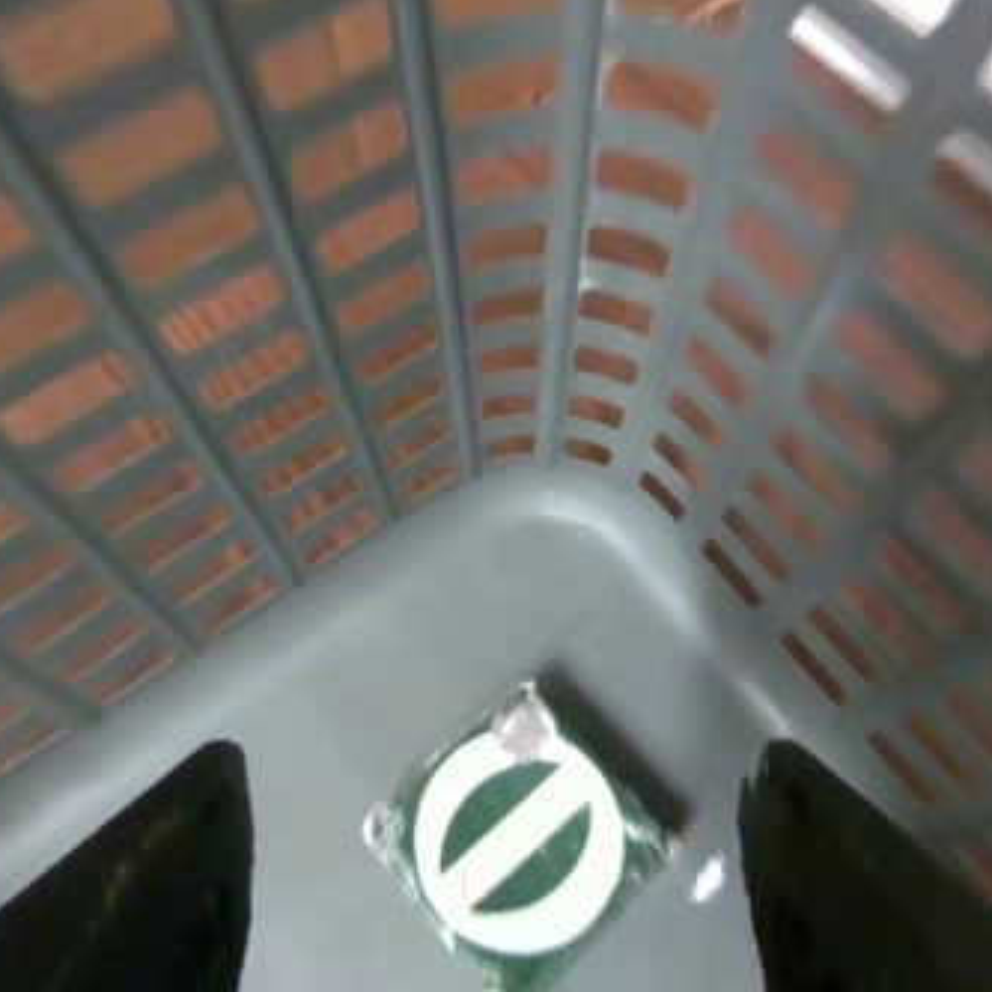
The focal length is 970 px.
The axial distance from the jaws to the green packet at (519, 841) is 12 cm.
